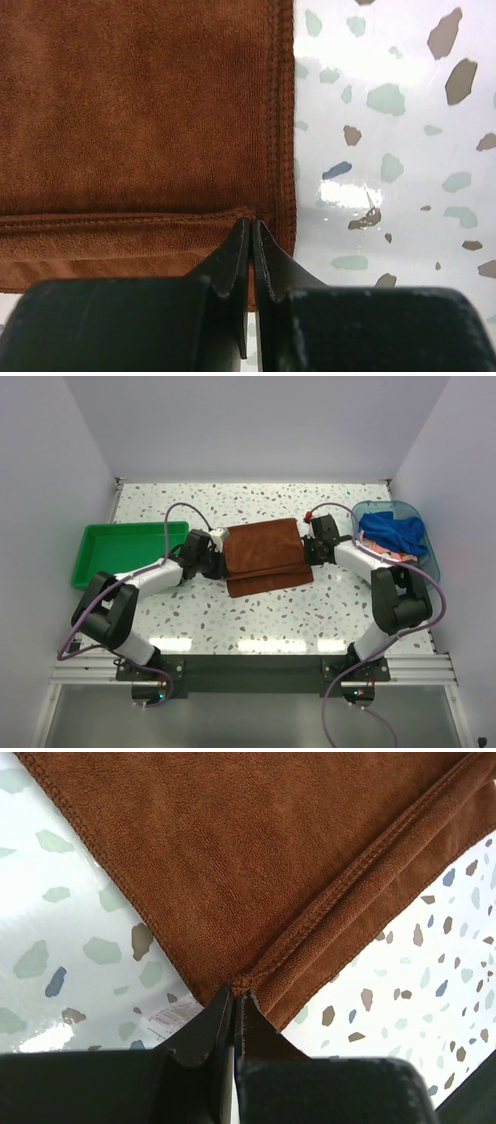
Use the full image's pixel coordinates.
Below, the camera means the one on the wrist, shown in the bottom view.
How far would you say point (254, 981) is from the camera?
0.590 ft

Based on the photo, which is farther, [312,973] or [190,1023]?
[312,973]

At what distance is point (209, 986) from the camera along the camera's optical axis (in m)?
0.179

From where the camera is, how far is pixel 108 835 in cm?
14.8

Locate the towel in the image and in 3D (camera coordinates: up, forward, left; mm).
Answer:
[255, 853], at (52, 181, -2)

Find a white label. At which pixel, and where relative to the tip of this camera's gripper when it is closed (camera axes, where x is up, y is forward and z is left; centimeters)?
(167, 1016), offset (-2.1, 3.0, 4.3)

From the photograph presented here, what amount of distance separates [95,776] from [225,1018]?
0.131 meters

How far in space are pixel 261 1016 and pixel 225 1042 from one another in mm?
22

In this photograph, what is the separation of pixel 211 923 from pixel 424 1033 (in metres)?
0.235

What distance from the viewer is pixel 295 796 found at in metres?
0.186

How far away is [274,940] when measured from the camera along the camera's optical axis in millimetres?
193

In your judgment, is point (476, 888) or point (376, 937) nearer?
point (376, 937)

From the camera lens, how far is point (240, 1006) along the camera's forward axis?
0.364ft

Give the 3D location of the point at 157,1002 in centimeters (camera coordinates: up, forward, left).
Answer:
(-3.6, 17.5, 5.6)

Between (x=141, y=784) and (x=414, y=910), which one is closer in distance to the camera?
(x=141, y=784)

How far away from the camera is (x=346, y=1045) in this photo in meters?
0.243

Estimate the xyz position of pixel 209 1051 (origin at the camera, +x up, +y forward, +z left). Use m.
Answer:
(-0.026, 0.072, 0.010)

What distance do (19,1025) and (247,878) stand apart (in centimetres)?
14.1

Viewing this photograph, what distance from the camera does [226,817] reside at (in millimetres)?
171
